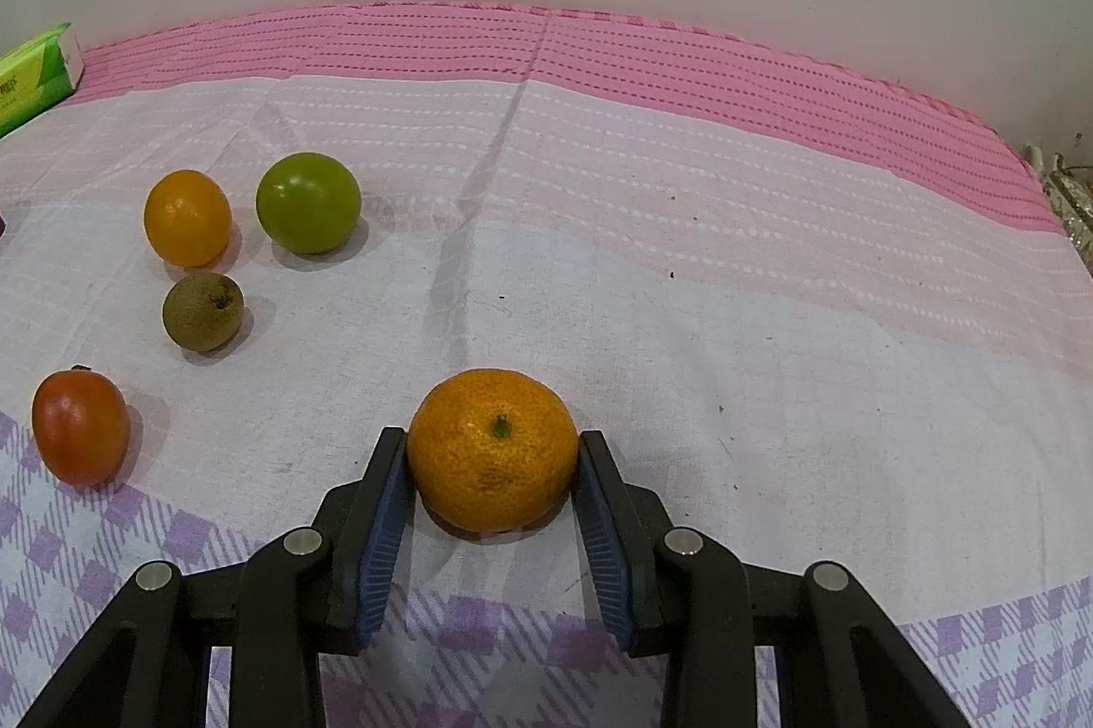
Please tell me the depth of the tablecloth located at (743,291) as seen from the camera. Measure in mm.
Answer:
Somewhere near 166 mm.
How much is the width of the orange located at (492,450) (mm)?
Answer:
The orange located at (492,450): about 37 mm.
How far is the orange located at (492,450) from the tablecloth located at (743,291) (mm)?
Answer:
Around 116 mm.
Find the depth of the orange located at (492,450). Measure in mm.
Answer:
The orange located at (492,450) sits about 101 mm away.
